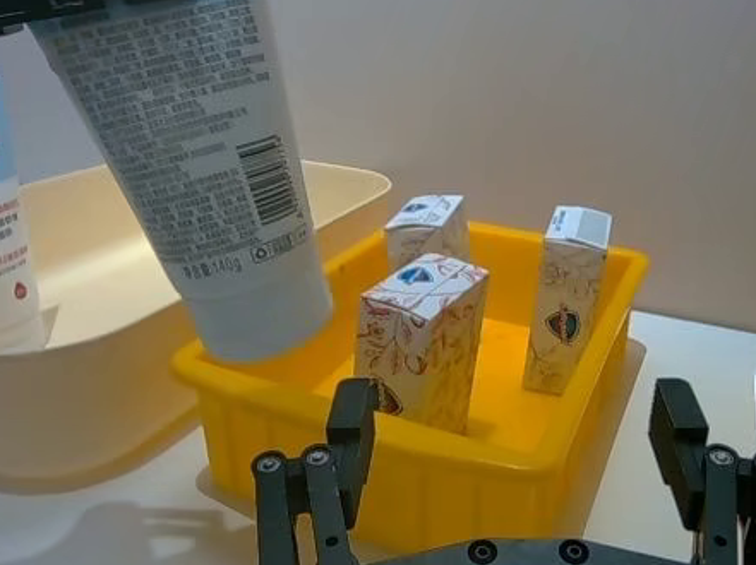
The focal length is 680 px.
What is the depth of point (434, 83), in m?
0.53
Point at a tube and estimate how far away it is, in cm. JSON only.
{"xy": [174, 84], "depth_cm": 18.7}
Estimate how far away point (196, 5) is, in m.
0.18
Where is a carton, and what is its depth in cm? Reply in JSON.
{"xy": [578, 235], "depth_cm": 37.0}
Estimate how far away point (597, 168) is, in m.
0.50
